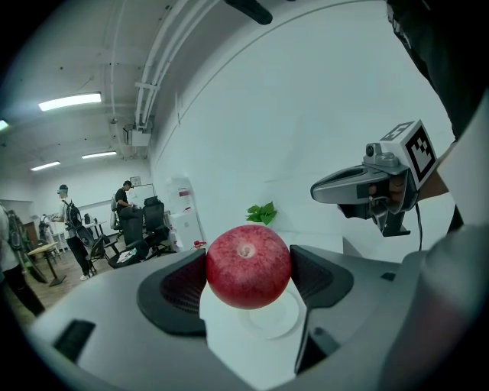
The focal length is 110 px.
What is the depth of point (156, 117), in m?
2.299
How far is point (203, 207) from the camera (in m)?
1.267
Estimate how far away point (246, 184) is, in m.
0.794
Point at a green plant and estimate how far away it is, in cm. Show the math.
Location: (263, 213)
Endpoints: (248, 209), (275, 214)
Span in the image = sqrt((275 - 248)**2 + (214 - 209)**2) = 27 px
Physical span ~ 16.5 cm
Distance = focal length * physical span / span in the image = 110 * 16.5 / 27 = 67.2 cm
